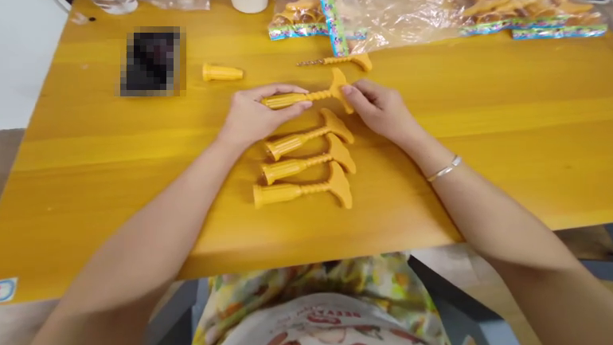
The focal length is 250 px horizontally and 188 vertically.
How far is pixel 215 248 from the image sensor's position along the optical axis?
333mm

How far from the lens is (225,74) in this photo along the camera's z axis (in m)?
0.33

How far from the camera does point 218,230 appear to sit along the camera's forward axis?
1.084ft

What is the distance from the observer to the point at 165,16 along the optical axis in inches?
14.24

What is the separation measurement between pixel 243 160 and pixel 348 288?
1.111ft

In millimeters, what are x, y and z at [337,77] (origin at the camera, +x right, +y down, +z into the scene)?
(37, -150, 276)

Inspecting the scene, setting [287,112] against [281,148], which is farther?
[281,148]

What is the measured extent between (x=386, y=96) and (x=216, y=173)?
22.6 cm

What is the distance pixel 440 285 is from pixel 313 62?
0.60 meters

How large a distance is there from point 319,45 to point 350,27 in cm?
6.3

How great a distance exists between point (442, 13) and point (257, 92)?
0.35 meters

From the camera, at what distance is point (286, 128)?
35.5 cm

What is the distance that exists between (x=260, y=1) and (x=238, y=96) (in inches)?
10.71

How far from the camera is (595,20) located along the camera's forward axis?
14.85 inches

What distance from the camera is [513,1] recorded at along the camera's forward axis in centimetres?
34.3

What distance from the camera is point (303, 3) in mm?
327

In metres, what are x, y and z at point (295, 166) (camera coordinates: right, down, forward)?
(-0.014, -0.012, 0.316)

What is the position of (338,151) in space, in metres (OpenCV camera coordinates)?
(0.042, -0.038, 0.334)

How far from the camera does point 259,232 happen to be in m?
0.34
